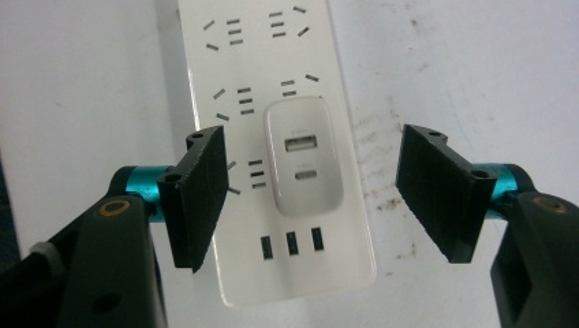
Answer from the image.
Using the white USB charger at <305, 160> as the origin, is the strip at <253, 55> up or down along the image's vertical axis?
up
At a 55 mm opening, is the white USB charger at <305, 160> too wide for the gripper fingers? Write 1 for yes and 0 for no.
0
